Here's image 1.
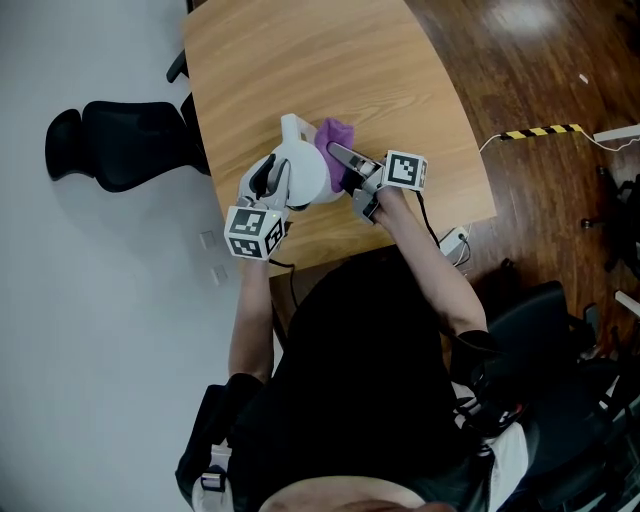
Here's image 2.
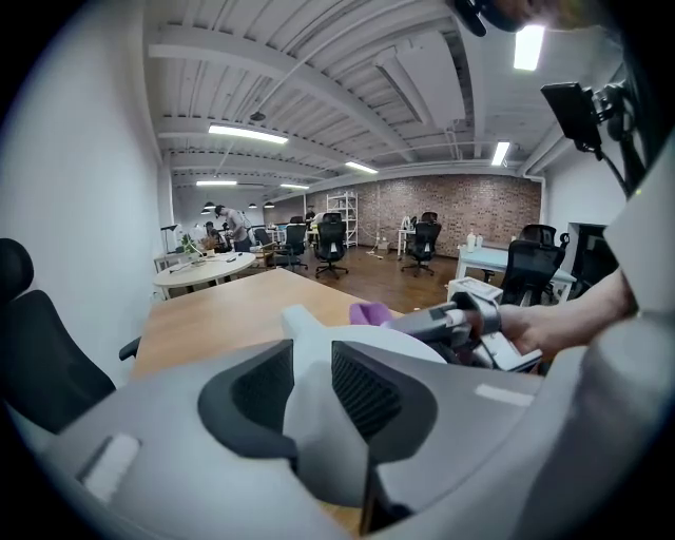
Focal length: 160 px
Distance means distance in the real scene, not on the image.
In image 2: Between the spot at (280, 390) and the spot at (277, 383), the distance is 7 mm.
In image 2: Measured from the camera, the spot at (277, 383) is 82 mm away.
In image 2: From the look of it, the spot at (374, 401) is 70 mm from the camera.
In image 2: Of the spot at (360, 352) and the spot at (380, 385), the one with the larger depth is the spot at (360, 352).
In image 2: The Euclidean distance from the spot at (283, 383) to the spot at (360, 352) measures 56 mm.
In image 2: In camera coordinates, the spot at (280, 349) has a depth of 88 mm.
